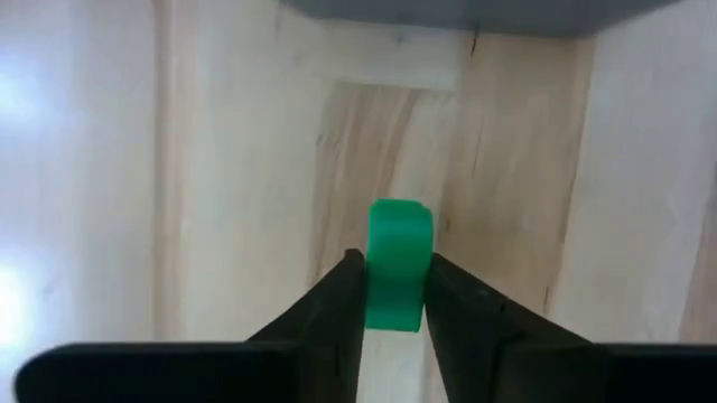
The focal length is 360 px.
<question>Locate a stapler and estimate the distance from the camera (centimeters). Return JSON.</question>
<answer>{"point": null, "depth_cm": null}</answer>
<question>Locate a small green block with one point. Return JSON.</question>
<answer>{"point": [399, 263]}</answer>
